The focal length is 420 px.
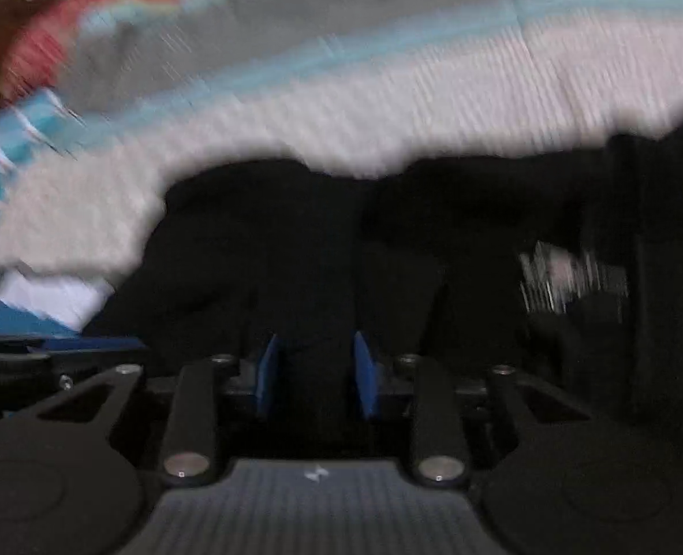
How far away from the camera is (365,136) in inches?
12.96

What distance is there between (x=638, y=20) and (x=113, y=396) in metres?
0.478

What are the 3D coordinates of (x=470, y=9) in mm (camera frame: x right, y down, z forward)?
(165, -322, 437)

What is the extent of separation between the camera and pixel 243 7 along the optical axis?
59.5 centimetres

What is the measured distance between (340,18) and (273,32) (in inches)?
4.33

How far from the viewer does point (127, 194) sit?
1.364ft

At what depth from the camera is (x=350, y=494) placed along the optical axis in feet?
0.184

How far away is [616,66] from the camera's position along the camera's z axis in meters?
0.255

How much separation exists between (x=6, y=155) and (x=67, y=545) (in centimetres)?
87.9

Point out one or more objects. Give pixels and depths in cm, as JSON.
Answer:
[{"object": "bedspread", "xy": [381, 59], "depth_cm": 42.6}]

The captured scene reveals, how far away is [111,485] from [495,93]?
34.1 centimetres

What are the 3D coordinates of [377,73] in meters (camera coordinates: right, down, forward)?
(0.039, -0.208, 0.406)

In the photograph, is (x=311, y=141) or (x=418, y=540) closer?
(x=418, y=540)

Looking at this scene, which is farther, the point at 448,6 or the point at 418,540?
the point at 448,6

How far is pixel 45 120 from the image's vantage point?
2.225ft

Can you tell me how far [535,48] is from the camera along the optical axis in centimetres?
32.9

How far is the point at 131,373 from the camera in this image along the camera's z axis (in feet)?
0.270
